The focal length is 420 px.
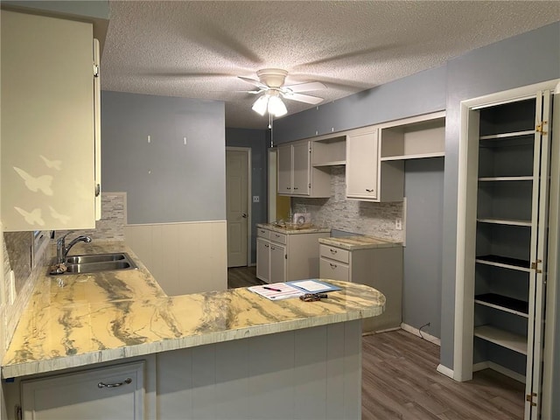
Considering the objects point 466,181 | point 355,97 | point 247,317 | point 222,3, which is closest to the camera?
point 247,317

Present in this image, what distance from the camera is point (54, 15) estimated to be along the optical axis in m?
1.55

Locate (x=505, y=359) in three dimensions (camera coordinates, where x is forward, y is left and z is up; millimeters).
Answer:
(3281, -1746, -1156)

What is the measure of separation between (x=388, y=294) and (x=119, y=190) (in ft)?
9.79

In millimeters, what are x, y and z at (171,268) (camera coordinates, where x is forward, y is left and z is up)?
(4703, 1210, -646)

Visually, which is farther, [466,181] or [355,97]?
[355,97]

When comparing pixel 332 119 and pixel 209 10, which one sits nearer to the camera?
pixel 209 10

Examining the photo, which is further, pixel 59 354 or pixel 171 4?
pixel 171 4

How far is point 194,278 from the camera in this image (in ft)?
15.8

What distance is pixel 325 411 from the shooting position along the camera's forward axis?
1963mm

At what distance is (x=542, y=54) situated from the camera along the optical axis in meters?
2.62

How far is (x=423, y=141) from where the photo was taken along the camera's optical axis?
13.6 feet

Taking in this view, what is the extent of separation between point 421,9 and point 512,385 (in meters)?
2.69

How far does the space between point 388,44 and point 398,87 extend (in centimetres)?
101

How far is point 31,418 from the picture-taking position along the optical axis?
1450mm

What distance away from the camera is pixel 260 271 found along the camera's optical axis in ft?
20.7

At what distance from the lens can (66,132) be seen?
1.57m

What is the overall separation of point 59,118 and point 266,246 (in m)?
4.58

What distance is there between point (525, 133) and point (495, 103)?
1.08 feet

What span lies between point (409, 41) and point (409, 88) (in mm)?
924

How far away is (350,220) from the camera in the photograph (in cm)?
518

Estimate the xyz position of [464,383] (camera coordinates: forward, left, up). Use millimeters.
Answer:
(3150, -1371, -1292)

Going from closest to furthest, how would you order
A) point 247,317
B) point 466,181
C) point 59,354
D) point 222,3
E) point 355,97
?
point 59,354, point 247,317, point 222,3, point 466,181, point 355,97
